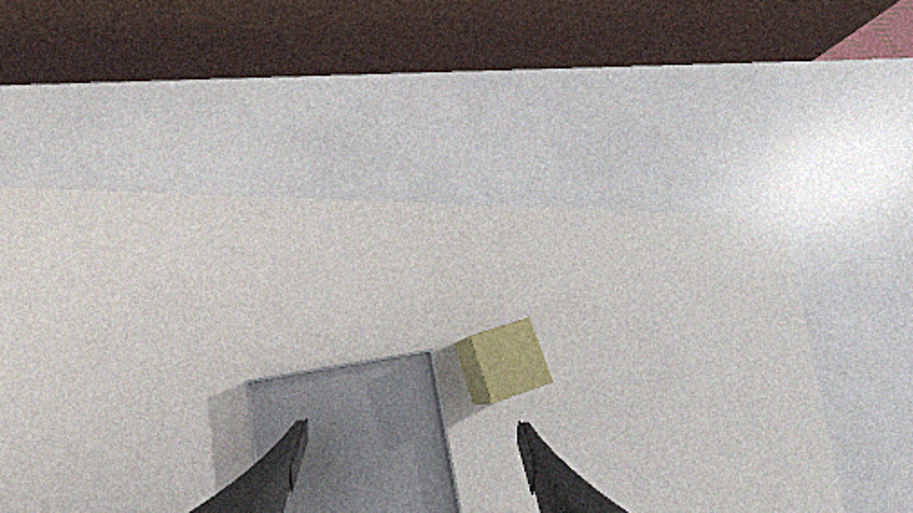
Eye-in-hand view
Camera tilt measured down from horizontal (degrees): 70
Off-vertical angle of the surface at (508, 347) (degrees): 90
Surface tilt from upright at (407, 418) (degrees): 90
